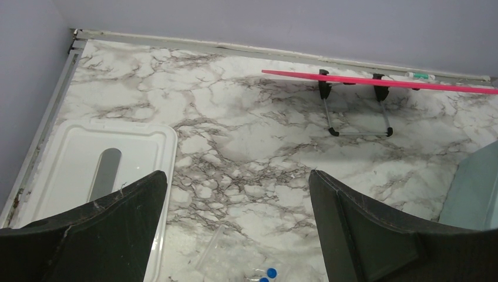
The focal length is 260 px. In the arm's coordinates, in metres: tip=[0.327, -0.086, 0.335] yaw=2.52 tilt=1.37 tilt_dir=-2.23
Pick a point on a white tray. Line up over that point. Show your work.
White tray: pixel (145, 142)
Going straight down, the gripper lands at: (213, 245)
Error right in the picture ~ -0.137 m
Error up in the picture ~ 0.175 m
Picture right, in the arm's axes = (cos(yaw), sin(yaw)) = (cos(2.52), sin(2.52)) = (-0.813, 0.582)
Picture up, in the arm's axes = (-sin(yaw), cos(yaw)) = (-0.582, -0.813)
Move = error right * picture right + error up * picture up = -0.137 * (-0.813, 0.582) + 0.175 * (-0.582, -0.813) = (0.010, -0.222) m
Goal = tip + move = (0.327, -0.086) + (0.010, -0.222) = (0.337, -0.308) m
Length of the move = sqrt(0.010**2 + (-0.222)**2) = 0.222 m
Lined up already (within 0.02 m)? 0.222 >= 0.02, so no
